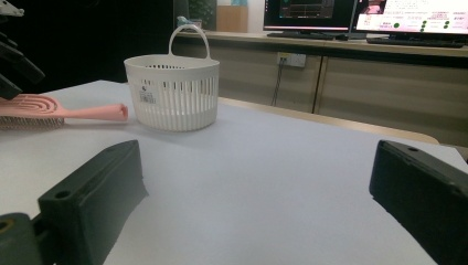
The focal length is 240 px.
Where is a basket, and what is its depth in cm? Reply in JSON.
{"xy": [172, 81], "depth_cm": 34.0}
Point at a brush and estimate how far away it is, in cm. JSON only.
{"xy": [33, 112], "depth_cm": 36.7}
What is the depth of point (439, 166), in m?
0.069
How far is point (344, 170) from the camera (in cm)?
29.3
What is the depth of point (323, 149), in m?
0.339
